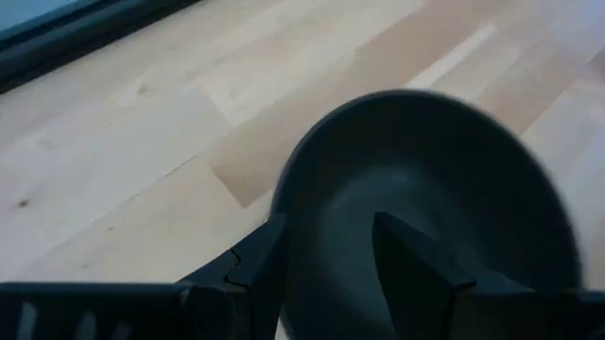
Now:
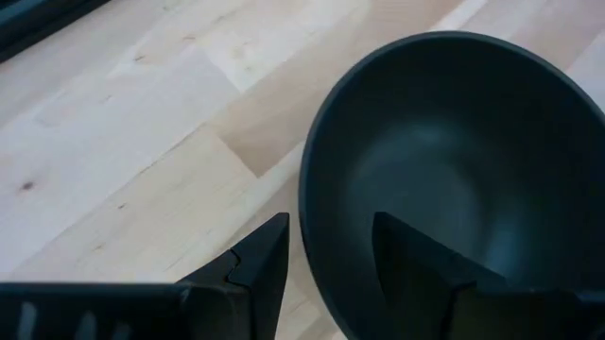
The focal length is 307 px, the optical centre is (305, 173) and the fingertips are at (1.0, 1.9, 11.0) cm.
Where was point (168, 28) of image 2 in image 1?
[171, 66]
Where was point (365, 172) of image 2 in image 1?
[338, 205]
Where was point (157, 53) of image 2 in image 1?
[159, 87]
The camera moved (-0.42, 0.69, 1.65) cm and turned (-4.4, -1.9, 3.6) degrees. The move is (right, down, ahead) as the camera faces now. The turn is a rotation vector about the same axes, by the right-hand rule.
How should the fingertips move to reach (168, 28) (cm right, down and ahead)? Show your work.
Match in image 1: (171, 66)
Lens distortion: small
Corrected for the turn = (171, 66) rotated by (4.4, 1.9, -3.6) degrees = (172, 49)
Parallax in y = 49 - 28 = 21 px
Pixels from centre = 49 - 173 = -124 px
Depth = (focal length * move down - pixels from centre * move ahead) / parallax = (307 * 0.69 - (-124) * 1.65) / 21 = (211.83 - (-204.6)) / 21 = 416.43 / 21 = 19.8 cm
Right of the camera ≈ -9.0 cm
Down from the camera ≈ -9.5 cm
Offset = (right, down, depth) - fingertips = (-9.0, -9.5, 19.8) - (1.0, 1.9, 11.0) = (-10.0, -11.4, 8.8) cm
Between the fingers? no
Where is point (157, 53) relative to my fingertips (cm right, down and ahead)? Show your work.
Match in image 1: (159, 87)
Lens distortion: small
Corrected for the turn = (159, 87) rotated by (4.4, 1.9, -3.6) degrees = (162, 72)
Parallax in y = 72 - 53 = 19 px
Pixels from centre = 72 - 173 = -101 px
Depth = (focal length * move down - pixels from centre * move ahead) / parallax = (307 * 0.69 - (-101) * 1.65) / 19 = (211.83 - (-166.65)) / 19 = 378.48 / 19 = 19.9 cm
Right of the camera ≈ -9.7 cm
Down from the camera ≈ -7.9 cm
Offset = (right, down, depth) - fingertips = (-9.7, -7.9, 19.9) - (1.0, 1.9, 11.0) = (-10.7, -9.8, 8.9) cm
Between the fingers? no
